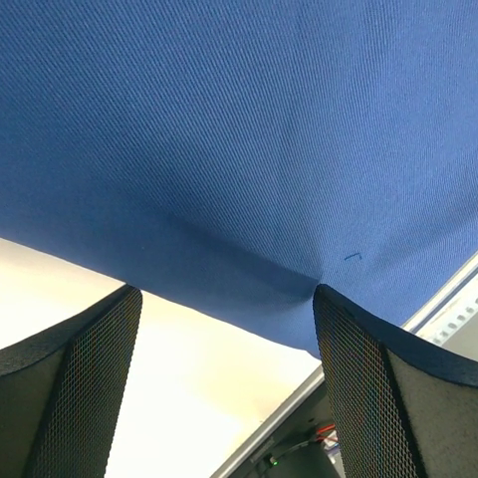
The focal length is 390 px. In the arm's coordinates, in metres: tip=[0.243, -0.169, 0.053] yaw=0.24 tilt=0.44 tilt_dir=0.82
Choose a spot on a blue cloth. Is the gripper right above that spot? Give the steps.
Blue cloth: pixel (226, 154)
Where the gripper would land: (226, 295)
Error right in the picture ≈ -0.001 m
Error up in the picture ≈ 0.058 m
Picture right, in the arm's axes = (cos(yaw), sin(yaw)) = (cos(0.24), sin(0.24)) = (0.971, 0.238)
Picture up, in the arm's axes = (-sin(yaw), cos(yaw)) = (-0.238, 0.971)
Move = error right × picture right + error up × picture up = -0.001 × (0.971, 0.238) + 0.058 × (-0.238, 0.971) = (-0.015, 0.056) m
Target = tip + move = (0.243, -0.169) + (-0.015, 0.056) = (0.228, -0.113) m
Distance to move = √((-0.015)² + 0.056²) = 0.058 m
Lined up (within 0.02 m)? 0.058 ≥ 0.02, so no
